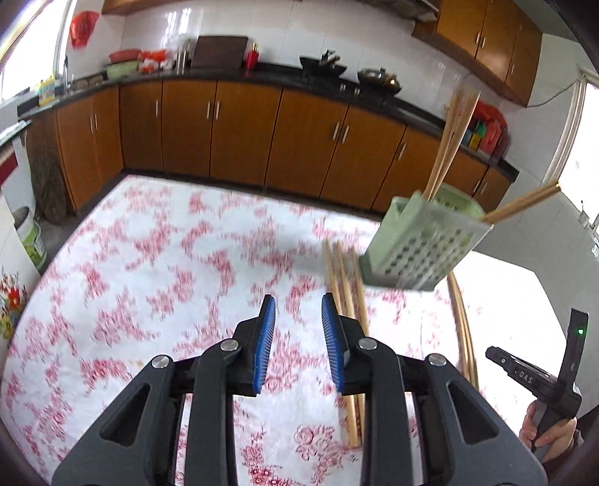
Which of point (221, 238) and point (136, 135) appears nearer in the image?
point (221, 238)

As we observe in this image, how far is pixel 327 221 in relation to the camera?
1.198 ft

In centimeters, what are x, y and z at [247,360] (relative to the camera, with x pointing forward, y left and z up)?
(7.2, 1.8, -4.1)

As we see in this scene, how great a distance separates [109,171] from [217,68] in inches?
42.16

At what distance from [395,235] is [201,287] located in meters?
0.22

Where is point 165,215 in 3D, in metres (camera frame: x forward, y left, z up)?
(0.295, 0.194, 0.040)

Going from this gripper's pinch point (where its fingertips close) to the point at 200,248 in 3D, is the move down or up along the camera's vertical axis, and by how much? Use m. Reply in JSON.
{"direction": "up", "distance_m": 0.028}

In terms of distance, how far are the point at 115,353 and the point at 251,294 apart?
163mm

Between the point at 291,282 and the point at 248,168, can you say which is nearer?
the point at 291,282

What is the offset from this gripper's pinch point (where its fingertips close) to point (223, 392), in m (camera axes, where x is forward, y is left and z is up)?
(-0.075, 0.022, -0.010)

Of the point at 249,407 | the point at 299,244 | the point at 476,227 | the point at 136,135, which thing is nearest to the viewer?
the point at 249,407

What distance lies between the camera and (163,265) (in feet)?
0.78

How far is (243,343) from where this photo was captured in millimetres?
81

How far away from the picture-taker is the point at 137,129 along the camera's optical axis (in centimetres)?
115.4

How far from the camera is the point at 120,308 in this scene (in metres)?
0.18

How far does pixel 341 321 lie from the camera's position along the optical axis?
0.10 m

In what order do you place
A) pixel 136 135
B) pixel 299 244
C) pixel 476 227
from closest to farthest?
pixel 476 227
pixel 299 244
pixel 136 135

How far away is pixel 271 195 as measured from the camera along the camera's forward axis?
5.048 ft

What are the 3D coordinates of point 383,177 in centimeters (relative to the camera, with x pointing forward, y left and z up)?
(140.8, -55.8, 42.9)

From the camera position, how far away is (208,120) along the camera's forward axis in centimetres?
116.8

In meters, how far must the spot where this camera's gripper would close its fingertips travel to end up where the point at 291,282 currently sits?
0.14

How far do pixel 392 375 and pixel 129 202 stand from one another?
39.7 centimetres

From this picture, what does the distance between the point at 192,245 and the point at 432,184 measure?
276 millimetres

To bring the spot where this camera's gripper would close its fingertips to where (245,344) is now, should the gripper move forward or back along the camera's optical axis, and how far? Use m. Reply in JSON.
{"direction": "back", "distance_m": 0.050}

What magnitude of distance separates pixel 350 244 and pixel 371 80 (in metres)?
1.37

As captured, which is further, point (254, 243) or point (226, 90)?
point (226, 90)

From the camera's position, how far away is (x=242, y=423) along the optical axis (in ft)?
0.47
